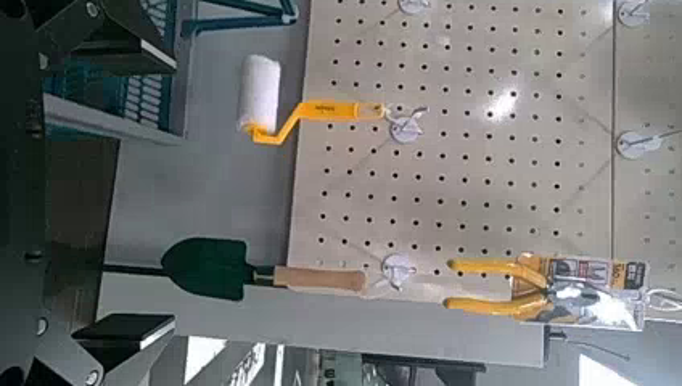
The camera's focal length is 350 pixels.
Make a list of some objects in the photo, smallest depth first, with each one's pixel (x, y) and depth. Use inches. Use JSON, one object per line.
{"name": "yellow handled pliers", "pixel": [566, 293], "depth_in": 13.2}
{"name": "yellow paint roller", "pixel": [261, 74], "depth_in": 14.3}
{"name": "teal wire basket", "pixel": [145, 100], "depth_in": 14.7}
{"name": "white pegboard hook", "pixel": [396, 269], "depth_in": 16.8}
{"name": "white pegboard hook", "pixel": [632, 145], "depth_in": 16.9}
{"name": "white pegboard", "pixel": [512, 156], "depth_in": 17.2}
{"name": "white pegboard hook", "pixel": [404, 129], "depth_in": 17.4}
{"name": "white pegboard", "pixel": [649, 60], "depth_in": 17.5}

